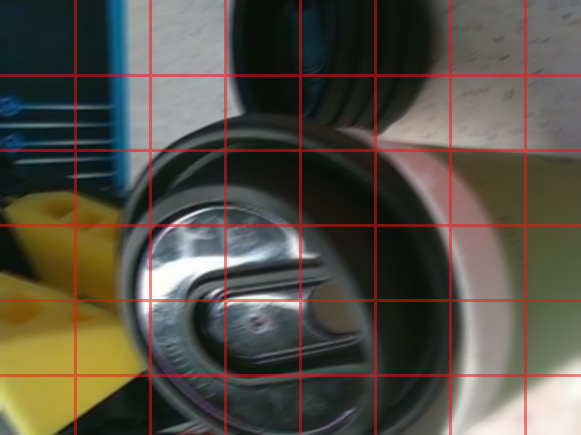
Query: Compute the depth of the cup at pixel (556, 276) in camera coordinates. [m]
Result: 0.143 m
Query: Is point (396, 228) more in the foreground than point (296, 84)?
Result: Yes
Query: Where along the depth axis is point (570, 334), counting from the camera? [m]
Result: 0.152 m
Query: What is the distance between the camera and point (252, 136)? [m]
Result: 0.133 m
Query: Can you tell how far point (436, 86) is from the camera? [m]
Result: 0.274 m
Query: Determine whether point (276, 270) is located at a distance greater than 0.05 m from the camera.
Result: Yes
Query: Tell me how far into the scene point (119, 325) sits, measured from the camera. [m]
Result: 0.162 m
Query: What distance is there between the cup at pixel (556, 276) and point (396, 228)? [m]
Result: 0.047 m
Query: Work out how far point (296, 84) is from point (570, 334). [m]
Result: 0.184 m
